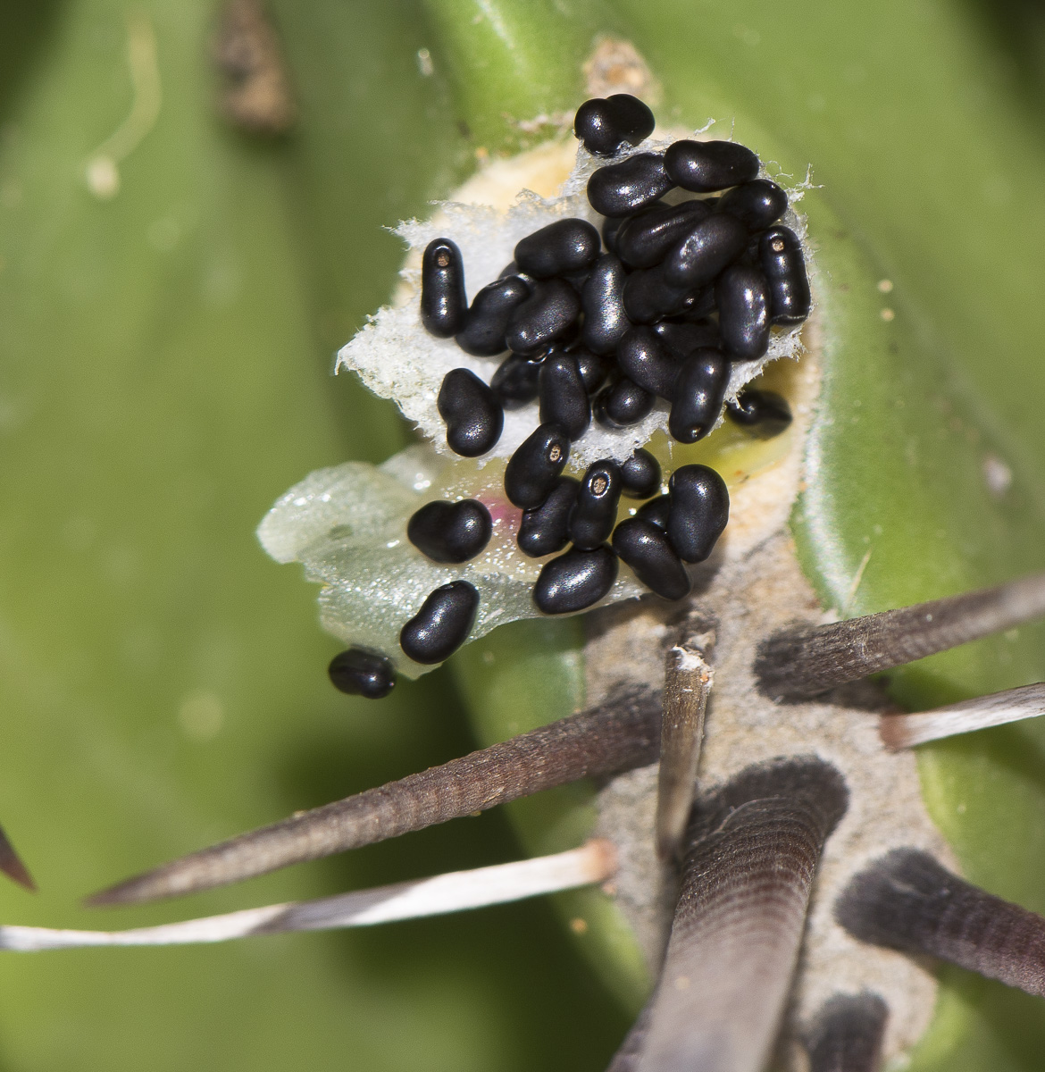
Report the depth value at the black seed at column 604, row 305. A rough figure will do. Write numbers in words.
four centimetres
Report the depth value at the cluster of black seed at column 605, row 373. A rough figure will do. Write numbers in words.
four centimetres
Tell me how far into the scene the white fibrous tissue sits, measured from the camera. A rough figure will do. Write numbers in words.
four centimetres
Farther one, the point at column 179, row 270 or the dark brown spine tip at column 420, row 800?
the point at column 179, row 270
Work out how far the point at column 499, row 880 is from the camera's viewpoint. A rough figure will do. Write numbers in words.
four centimetres
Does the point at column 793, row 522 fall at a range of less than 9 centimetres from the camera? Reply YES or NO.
YES
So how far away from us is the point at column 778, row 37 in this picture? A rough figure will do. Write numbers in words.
five centimetres
